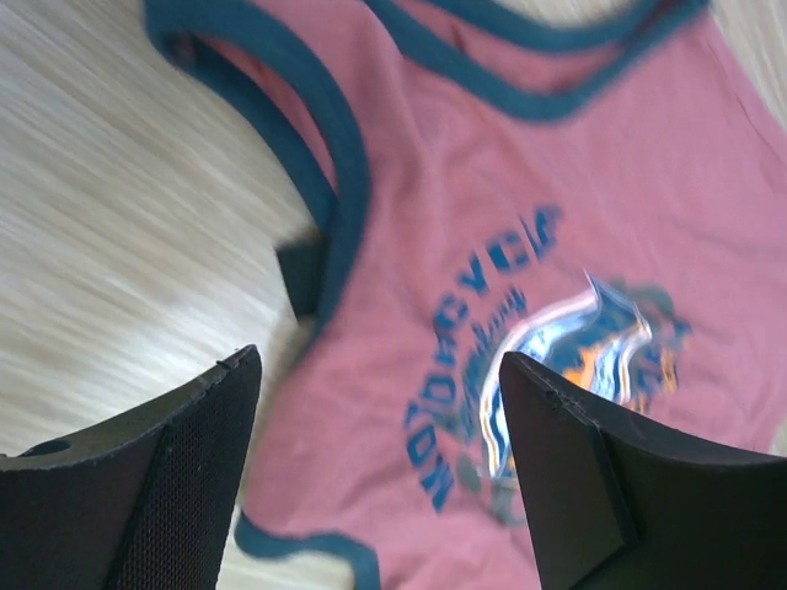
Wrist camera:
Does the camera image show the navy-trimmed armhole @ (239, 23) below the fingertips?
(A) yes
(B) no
B
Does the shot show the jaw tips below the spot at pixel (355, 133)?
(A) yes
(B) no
A
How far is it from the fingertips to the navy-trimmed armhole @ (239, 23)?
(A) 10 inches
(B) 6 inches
B
